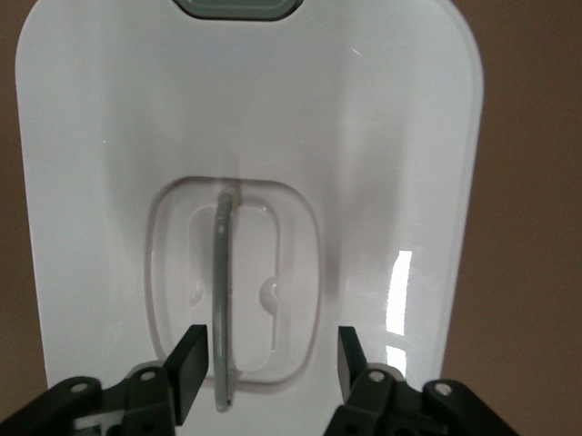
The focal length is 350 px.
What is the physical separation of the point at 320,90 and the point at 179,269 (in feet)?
0.389

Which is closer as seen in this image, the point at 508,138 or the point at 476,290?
the point at 508,138

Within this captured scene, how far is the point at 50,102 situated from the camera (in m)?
0.172

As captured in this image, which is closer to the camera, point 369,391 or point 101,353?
point 369,391

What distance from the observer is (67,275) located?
0.195m

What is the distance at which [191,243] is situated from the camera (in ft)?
0.620

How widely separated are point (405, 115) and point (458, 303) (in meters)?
0.113

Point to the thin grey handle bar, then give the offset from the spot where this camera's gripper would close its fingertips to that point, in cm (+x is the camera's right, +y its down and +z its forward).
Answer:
(221, 300), offset (-2.9, -2.0, 2.7)

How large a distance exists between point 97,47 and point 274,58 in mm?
84

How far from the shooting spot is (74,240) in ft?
0.624

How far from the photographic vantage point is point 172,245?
0.190 m

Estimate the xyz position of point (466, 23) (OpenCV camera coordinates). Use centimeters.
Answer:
(7.9, -9.1, 15.9)

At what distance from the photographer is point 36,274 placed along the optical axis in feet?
0.643

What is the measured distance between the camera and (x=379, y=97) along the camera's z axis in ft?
0.526

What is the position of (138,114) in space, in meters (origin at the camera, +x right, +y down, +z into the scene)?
(-0.076, -0.052, 0.171)

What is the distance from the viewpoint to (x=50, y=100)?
17.2cm

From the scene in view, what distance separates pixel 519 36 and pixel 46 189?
0.248 m

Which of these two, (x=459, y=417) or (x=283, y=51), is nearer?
(x=459, y=417)
